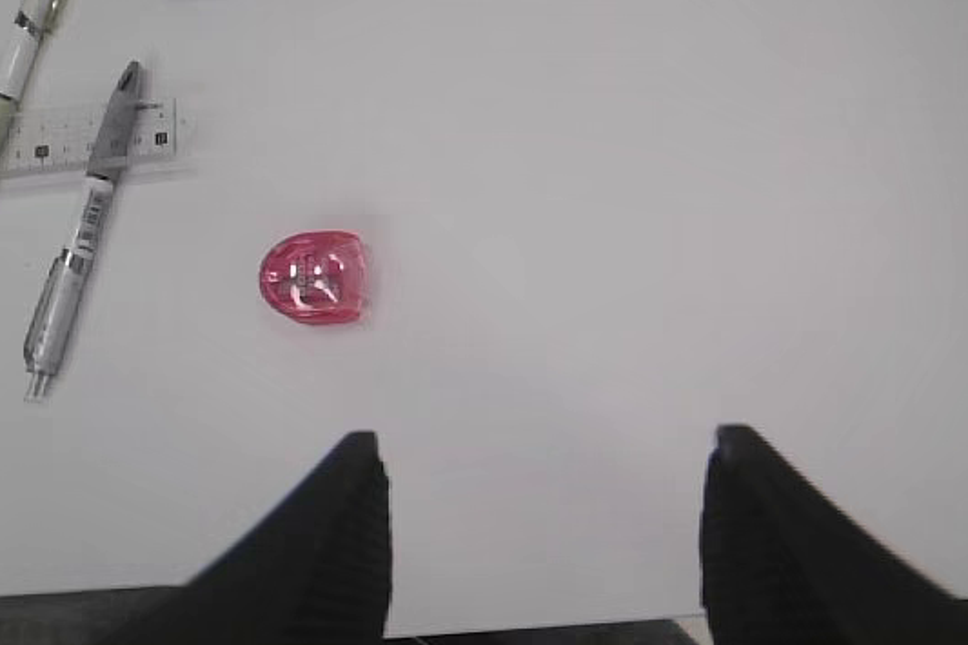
- With the camera looking straight north, which compass direction, east or west, leads from the pink sharpener at pixel <311, 280> toward the ruler at pixel <48, 138>? Format: JSON
- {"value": "west"}
- If you rotated this photo by 180 degrees, would the ruler at pixel <48, 138> be the lower of the two, compared with the pink sharpener at pixel <311, 280>? Format: JSON
- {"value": "yes"}
- If the ruler at pixel <48, 138> tows the pink sharpener at pixel <311, 280> behind it, which way is the pair heading in the image, right or left? Format: JSON
- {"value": "left"}
